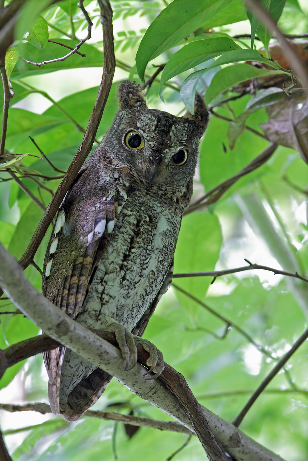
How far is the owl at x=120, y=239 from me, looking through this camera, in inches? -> 13.6 in
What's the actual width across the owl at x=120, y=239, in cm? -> 6.9 cm
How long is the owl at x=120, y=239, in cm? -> 18.5 cm
